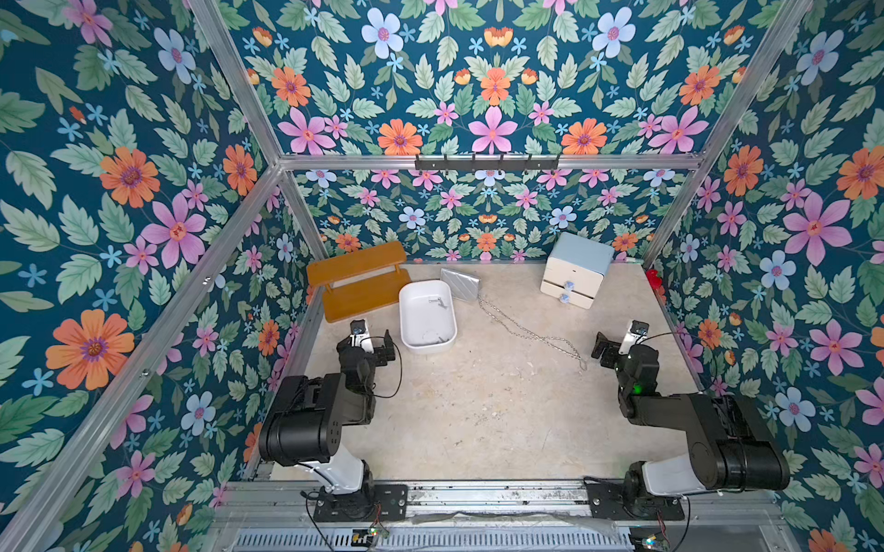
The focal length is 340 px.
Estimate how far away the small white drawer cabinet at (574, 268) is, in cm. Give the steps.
Opposite edges: (544, 257), (603, 279)
Real size ≈ 18.0 cm
Size in the image = √((603 - 544)² + (279 - 257)²) = 63 px
Distance = focal length × real size / size in the image = 340 × 18.0 / 63 = 97.1 cm
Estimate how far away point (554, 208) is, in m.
1.096
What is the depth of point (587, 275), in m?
0.983
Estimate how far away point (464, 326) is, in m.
1.053
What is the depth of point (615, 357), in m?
0.834
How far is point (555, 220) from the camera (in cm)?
112.9
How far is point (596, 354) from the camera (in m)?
0.874
